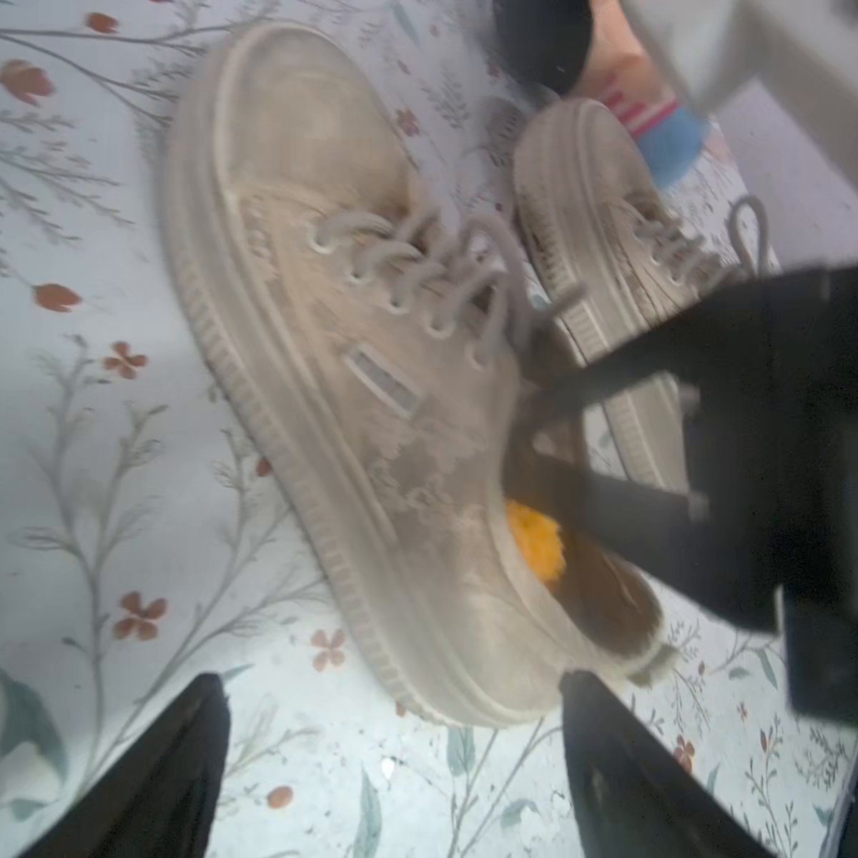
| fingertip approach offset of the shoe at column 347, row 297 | 8.2 cm |
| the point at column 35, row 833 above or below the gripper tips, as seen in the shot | Below |
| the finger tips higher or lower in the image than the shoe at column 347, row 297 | Lower |
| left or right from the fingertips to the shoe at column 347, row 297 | Left |
